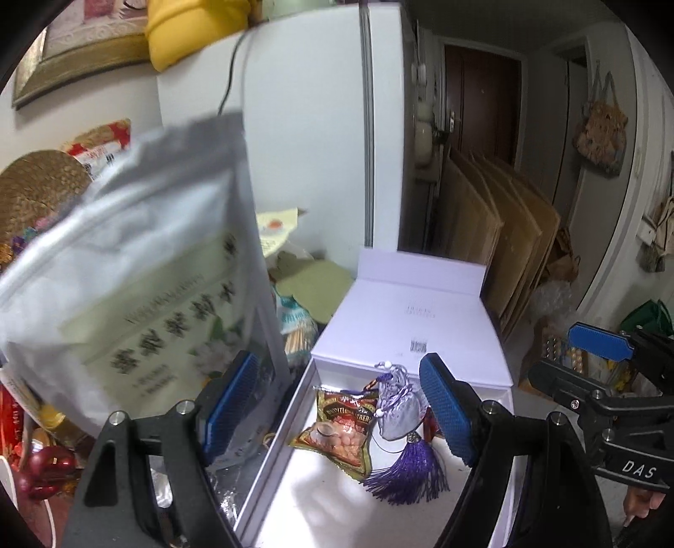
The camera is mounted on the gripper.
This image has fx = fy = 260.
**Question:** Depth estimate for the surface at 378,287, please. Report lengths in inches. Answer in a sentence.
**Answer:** The surface at 378,287 is at a depth of 16.5 inches.

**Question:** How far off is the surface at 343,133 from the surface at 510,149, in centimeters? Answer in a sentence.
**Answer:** distance from the surface at 510,149 to the surface at 343,133 is roughly 310.8 centimeters

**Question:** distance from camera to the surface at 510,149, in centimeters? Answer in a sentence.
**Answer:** The camera sees the surface at 510,149 at a depth of 221.9 centimeters.

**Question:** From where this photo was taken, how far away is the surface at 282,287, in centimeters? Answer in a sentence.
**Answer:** The surface at 282,287 sits 34.2 centimeters from the camera.

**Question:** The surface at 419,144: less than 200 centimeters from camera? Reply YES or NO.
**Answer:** YES

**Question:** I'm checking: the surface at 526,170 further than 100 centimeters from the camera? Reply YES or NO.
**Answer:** YES

